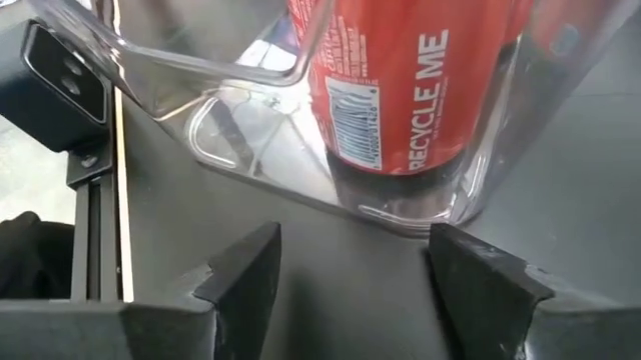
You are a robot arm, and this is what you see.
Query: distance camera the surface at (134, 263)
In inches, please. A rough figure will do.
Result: 5 inches
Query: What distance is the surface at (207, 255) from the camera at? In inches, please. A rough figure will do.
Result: 5 inches
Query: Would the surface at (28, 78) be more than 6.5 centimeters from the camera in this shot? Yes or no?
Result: Yes
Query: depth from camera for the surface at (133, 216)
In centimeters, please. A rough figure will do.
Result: 15 centimeters
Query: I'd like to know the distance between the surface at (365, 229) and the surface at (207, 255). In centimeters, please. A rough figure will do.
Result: 6 centimeters
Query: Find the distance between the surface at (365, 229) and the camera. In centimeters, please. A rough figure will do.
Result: 12 centimeters
